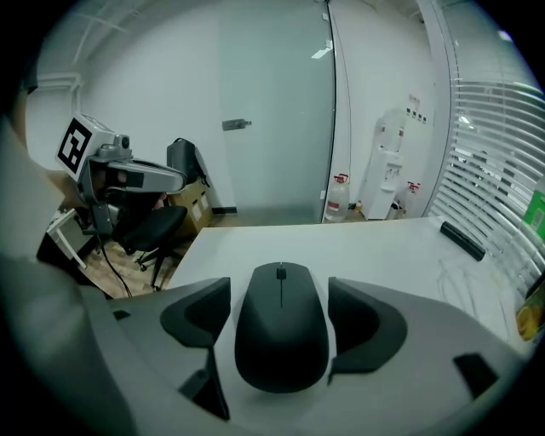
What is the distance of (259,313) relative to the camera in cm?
6.6

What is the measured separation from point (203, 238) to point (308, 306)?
0.176 m

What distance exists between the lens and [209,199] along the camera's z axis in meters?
1.548

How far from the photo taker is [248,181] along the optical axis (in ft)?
3.653

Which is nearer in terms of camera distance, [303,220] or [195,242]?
[195,242]

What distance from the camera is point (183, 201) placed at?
1.078 m

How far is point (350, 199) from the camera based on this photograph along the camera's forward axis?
1.565m

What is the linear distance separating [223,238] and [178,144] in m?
1.438

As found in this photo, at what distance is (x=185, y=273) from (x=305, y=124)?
114.8 centimetres

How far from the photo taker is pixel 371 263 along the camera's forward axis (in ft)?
0.429

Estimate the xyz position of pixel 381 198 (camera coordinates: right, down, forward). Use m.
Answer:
(1.254, -0.211, 1.261)

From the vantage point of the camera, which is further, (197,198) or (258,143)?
(197,198)

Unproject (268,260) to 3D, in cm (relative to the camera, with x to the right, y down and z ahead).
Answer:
(-0.8, 5.2, 14.8)

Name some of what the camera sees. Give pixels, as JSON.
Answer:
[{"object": "light-looking computer mouse", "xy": [281, 341]}, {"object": "bottle", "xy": [530, 312]}]

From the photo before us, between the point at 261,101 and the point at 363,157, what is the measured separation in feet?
4.089

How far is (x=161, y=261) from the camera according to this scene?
0.959 metres

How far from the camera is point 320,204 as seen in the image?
1299mm

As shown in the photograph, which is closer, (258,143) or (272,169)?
(258,143)
